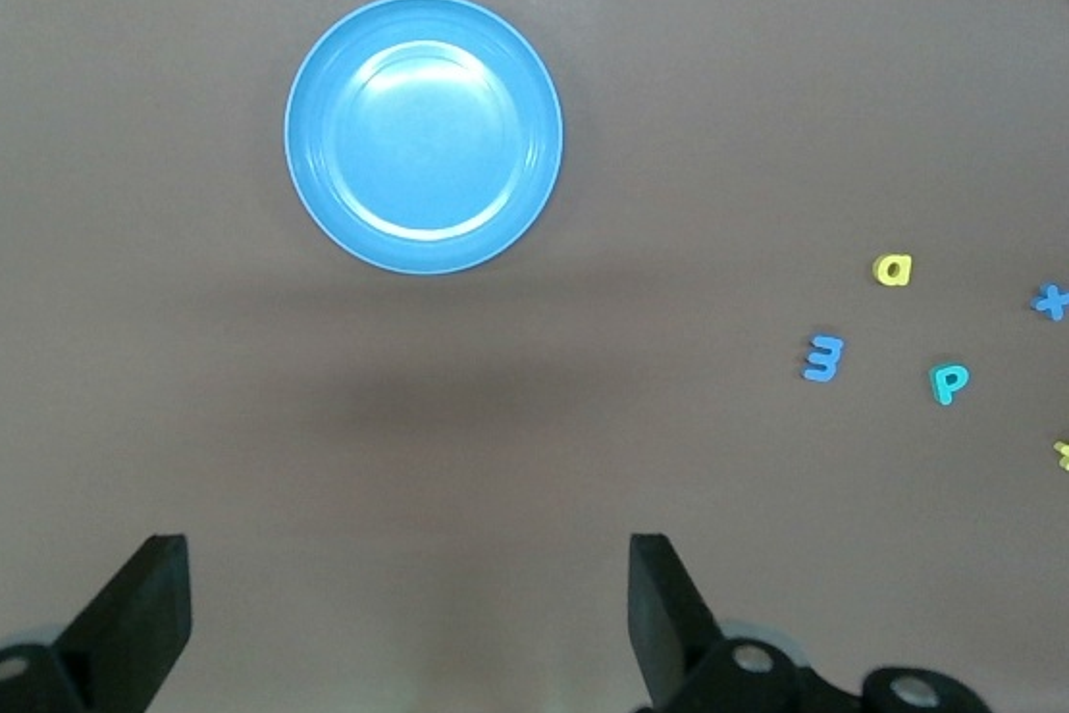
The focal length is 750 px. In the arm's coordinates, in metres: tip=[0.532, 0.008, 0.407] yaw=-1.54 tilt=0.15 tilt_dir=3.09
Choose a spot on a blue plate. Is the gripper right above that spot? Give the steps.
Blue plate: pixel (424, 126)
Going straight down, the gripper lands at: (450, 226)
Error right in the picture ≈ -0.017 m
Error up in the picture ≈ 0.075 m
Picture right, in the arm's axes = (cos(yaw), sin(yaw)) = (cos(-1.54), sin(-1.54)) = (0.031, -1.000)
Picture up, in the arm's axes = (-sin(yaw), cos(yaw)) = (1.000, 0.031)
Move = error right * picture right + error up * picture up = -0.017 * (0.031, -1.000) + 0.075 * (1.000, 0.031) = (0.074, 0.019) m
New position = tip + move = (0.532, 0.008) + (0.074, 0.019) = (0.606, 0.027) m
Length of the move = sqrt(0.074^2 + 0.019^2) = 0.076 m
Lined up (within 0.02 m)? 0.076 >= 0.02, so no
